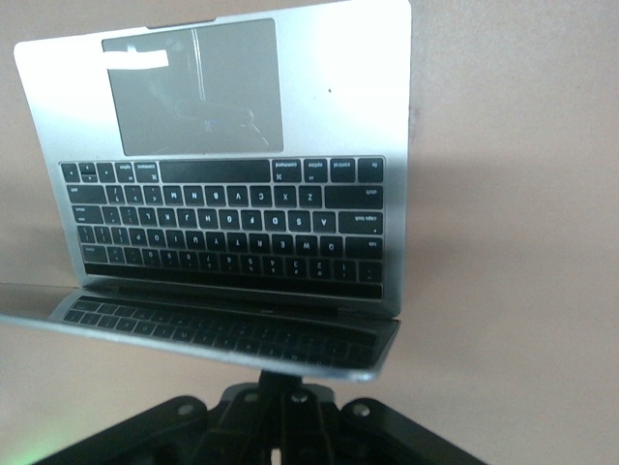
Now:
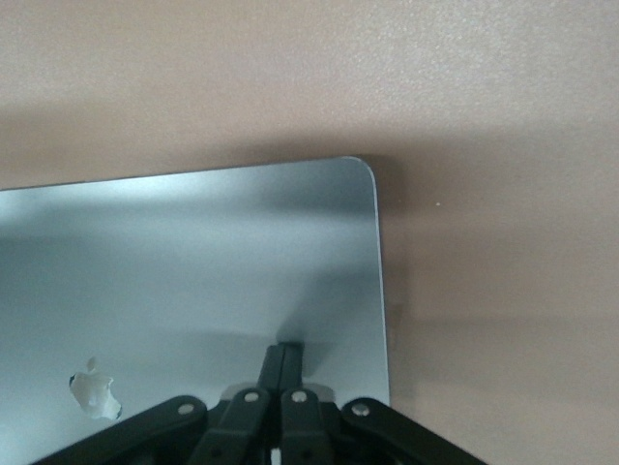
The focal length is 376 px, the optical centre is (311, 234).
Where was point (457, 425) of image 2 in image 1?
[450, 199]
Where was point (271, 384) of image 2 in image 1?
on the gripper
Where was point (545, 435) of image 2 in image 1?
[506, 203]
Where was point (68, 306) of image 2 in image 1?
[191, 114]
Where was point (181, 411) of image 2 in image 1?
on the gripper
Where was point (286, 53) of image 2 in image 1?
out of view
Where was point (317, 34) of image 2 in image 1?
out of view
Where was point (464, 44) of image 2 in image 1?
out of view
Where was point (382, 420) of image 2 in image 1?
on the gripper
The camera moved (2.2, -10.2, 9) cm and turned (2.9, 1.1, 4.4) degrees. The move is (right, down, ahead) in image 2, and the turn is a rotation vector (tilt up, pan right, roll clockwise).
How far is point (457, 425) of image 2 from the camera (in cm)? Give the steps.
Same point in image 1: (450, 199)
Lens distortion: small
With the camera's turn undone = (450, 199) rotated by (-2.9, -1.1, -4.4) degrees = (439, 208)
Disparity in y = 208 − 425 = -217 px
Pixels from centre = 208 − 234 = -26 px
Depth = (focal length × move down − pixels from centre × move ahead) / disparity = (376 × (-10.2) − (-26) × 9) / (-217) = (-3835.2 − (-234)) / (-217) = -3601.2 / (-217) = 16.6 cm
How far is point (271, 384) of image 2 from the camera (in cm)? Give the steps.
Same point in image 1: it moves with the camera, so can't triangulate
Depth ≈ 12.9 cm
